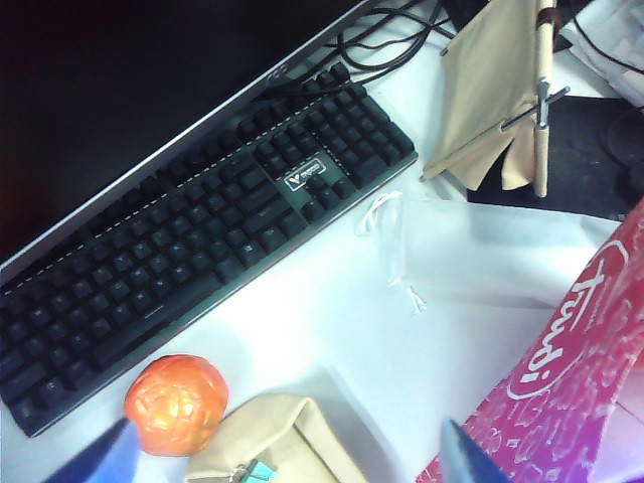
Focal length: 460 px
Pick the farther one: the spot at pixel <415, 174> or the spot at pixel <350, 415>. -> The spot at pixel <415, 174>
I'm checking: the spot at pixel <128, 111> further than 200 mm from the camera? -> Yes
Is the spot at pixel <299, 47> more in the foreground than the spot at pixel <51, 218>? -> No
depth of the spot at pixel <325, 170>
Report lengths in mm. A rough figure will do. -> Roughly 462 mm
